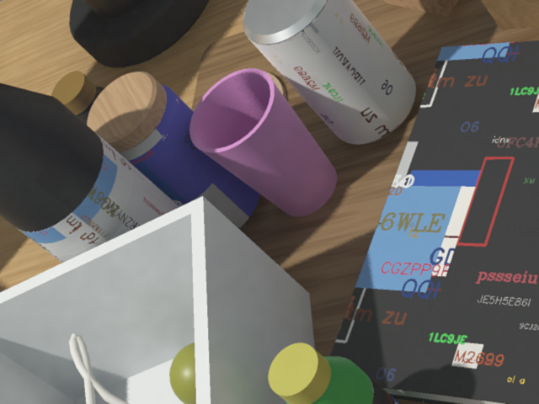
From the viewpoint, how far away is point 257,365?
72.3 centimetres

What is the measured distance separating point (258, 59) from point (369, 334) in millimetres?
304

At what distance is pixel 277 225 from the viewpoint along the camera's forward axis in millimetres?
880

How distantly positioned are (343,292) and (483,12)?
0.732 feet

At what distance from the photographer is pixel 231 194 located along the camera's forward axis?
0.875 meters

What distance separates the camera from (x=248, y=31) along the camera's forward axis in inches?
31.89

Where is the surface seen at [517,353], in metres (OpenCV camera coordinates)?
(0.135, 0.082, 0.698)

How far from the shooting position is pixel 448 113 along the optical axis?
825 millimetres

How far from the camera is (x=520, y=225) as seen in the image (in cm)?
74.4

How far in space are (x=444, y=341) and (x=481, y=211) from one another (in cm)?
8.6

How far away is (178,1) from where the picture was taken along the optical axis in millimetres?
1049

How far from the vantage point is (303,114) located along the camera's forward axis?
0.927 meters

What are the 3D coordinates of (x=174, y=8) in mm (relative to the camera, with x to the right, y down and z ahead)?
(-77, -158, 1049)

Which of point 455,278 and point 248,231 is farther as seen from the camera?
point 248,231

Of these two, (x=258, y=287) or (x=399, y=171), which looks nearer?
(x=258, y=287)

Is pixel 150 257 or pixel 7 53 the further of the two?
pixel 7 53

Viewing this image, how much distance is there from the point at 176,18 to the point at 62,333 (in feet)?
1.079
